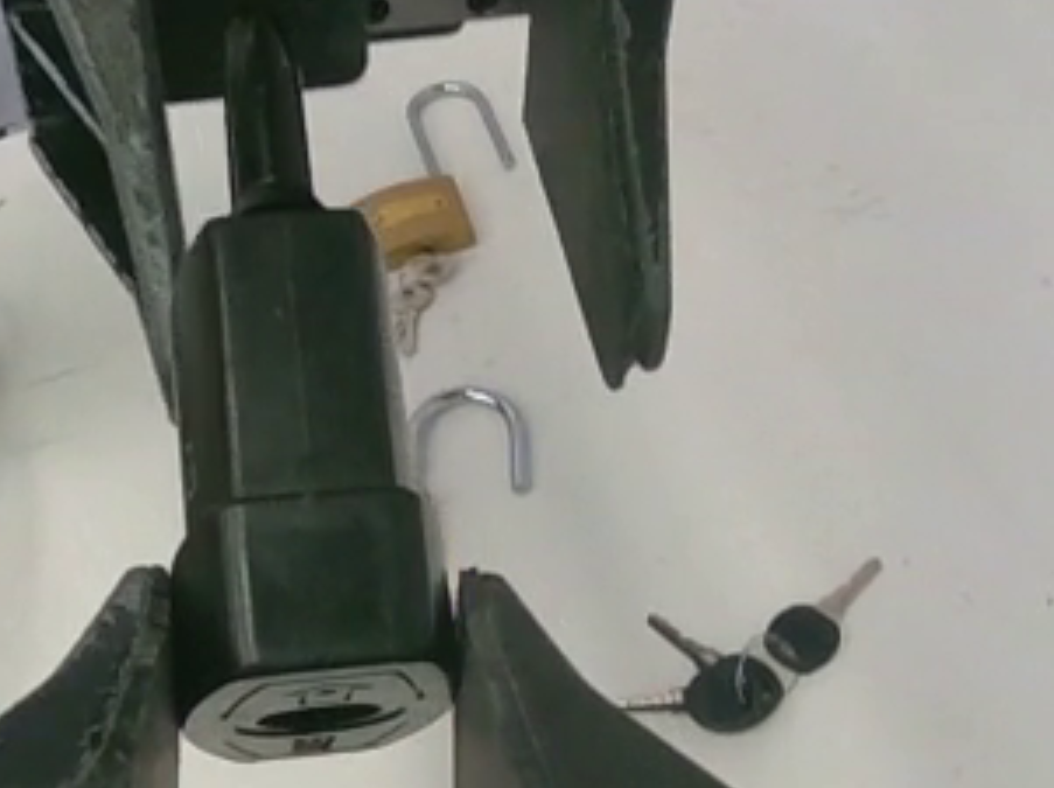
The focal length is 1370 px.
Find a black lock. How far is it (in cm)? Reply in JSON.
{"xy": [309, 579], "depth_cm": 13.8}
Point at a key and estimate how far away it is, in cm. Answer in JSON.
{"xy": [807, 632], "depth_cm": 54.3}
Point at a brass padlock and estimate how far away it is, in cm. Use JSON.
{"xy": [418, 218], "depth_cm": 70.3}
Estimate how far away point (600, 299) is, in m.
0.201
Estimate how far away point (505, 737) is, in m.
0.101
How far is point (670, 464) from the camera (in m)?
0.609
